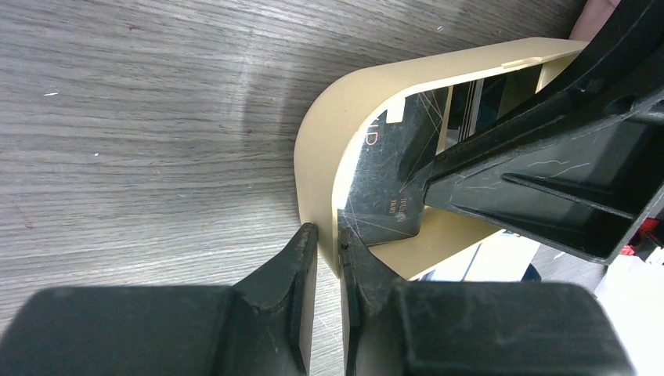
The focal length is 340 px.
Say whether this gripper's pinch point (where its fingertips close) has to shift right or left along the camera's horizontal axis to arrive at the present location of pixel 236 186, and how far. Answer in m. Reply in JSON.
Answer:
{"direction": "left", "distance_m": 0.039}

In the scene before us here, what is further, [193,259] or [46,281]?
[193,259]

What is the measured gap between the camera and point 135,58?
10.8 centimetres

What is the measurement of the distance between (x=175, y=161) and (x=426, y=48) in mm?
127

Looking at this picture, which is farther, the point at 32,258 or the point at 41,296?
the point at 32,258

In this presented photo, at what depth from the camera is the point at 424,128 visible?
0.17m

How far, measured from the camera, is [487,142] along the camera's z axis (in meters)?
0.16

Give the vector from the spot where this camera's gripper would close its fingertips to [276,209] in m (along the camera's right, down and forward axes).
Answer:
(-0.025, -0.008, 0.015)

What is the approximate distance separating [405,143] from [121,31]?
0.405 ft

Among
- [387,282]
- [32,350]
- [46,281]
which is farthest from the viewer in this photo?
[46,281]

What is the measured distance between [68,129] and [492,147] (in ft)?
0.56

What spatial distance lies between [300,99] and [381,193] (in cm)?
6.4

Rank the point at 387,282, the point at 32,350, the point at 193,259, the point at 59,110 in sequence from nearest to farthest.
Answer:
the point at 32,350, the point at 387,282, the point at 59,110, the point at 193,259

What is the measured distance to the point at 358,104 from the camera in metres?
0.12

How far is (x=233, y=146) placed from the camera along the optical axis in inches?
5.45

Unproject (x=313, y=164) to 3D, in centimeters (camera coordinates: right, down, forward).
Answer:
(-0.7, -1.0, 13.0)

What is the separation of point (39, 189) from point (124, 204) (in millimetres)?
25

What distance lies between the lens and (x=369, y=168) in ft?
0.54

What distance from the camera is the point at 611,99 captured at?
0.12m

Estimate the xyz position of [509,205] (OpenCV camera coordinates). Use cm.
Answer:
(8.1, 0.7, 15.3)

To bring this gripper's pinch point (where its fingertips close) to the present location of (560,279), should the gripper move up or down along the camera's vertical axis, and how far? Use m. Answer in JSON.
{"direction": "down", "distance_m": 0.108}

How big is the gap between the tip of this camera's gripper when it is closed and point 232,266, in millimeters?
53

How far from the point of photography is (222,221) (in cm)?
15.2

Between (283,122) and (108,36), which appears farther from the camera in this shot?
(283,122)

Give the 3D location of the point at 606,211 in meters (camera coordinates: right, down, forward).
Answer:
(0.116, 0.009, 0.141)

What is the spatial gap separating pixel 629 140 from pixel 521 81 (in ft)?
0.23

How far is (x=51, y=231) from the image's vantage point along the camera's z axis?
0.12 m
